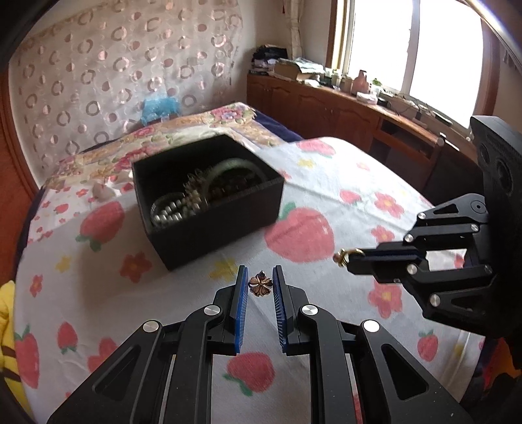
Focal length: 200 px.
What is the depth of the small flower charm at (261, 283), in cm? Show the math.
Physical size ~ 1.4 cm
Edge pixels: (253, 293), (268, 277)
Size in pixels = sqrt((268 - 253)**2 + (293 - 277)**2) = 22 px
Depth = focal length * physical size / size in pixels = 200 * 1.4 / 22 = 12.7 cm
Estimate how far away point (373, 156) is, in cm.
122.7
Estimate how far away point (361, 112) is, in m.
1.052
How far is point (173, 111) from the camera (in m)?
1.528
